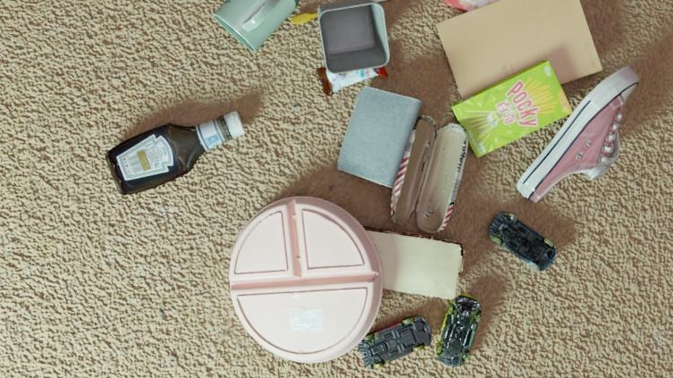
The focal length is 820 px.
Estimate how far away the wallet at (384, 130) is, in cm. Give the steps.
Edges: (392, 92), (363, 178)
True size ≈ 13.1 cm
Size in pixels = √((392 - 363)² + (178 - 92)²) = 91 px
Depth = focal length · true size / size in pixels = 820 · 13.1 / 91 = 118.0 cm
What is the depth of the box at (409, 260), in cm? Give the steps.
Edges: (367, 233), (461, 248)
True size ≈ 13.5 cm
Size in pixels = √((461 - 367)² + (248 - 233)²) = 95 px
Depth = focal length · true size / size in pixels = 820 · 13.5 / 95 = 116.5 cm
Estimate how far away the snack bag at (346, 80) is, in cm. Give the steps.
Edges: (323, 88), (385, 67)
True size ≈ 9.7 cm
Size in pixels = √((385 - 323)² + (88 - 67)²) = 65 px
Depth = focal length · true size / size in pixels = 820 · 9.7 / 65 = 122.4 cm
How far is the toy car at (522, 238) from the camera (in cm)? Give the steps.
Edges: (491, 220), (554, 262)
True size ≈ 10.9 cm
Size in pixels = √((554 - 491)² + (262 - 220)²) = 76 px
Depth = focal length · true size / size in pixels = 820 · 10.9 / 76 = 117.6 cm
